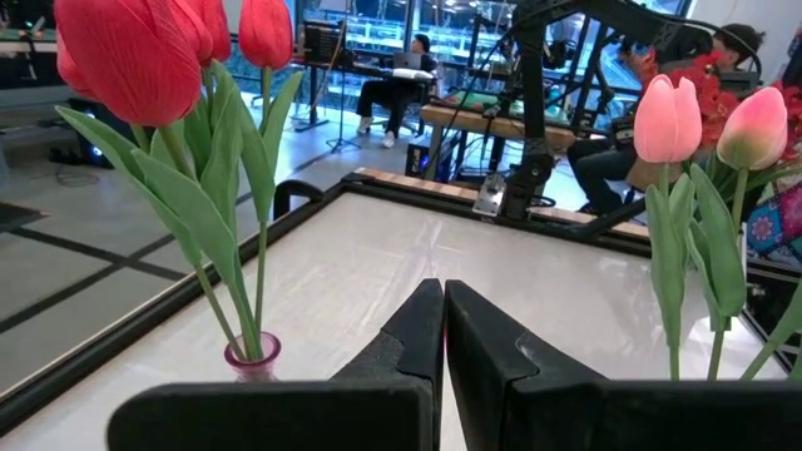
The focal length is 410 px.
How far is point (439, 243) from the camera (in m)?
0.710
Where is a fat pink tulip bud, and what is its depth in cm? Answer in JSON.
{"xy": [667, 117], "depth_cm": 21.6}
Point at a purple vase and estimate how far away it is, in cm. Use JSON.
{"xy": [255, 371], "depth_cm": 27.6}
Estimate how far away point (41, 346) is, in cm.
144.4
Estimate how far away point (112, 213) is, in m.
2.381
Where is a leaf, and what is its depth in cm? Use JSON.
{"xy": [728, 277], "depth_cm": 24.8}
